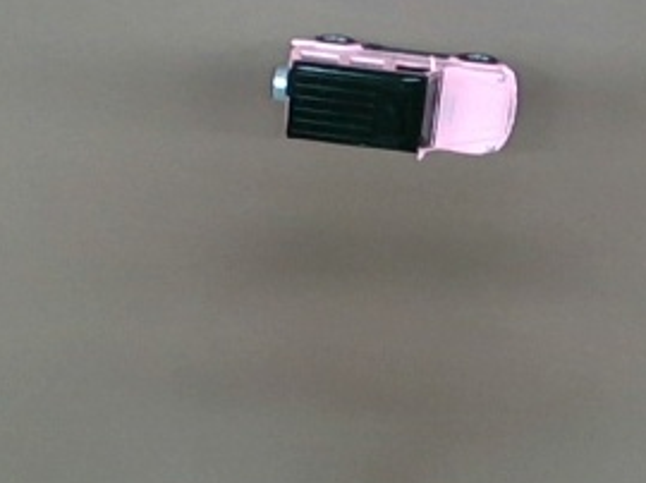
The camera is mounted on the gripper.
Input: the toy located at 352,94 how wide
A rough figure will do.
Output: ~6 centimetres
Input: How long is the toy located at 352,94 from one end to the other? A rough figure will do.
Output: ~13 centimetres
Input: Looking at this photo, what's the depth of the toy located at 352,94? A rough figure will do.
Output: ~49 centimetres
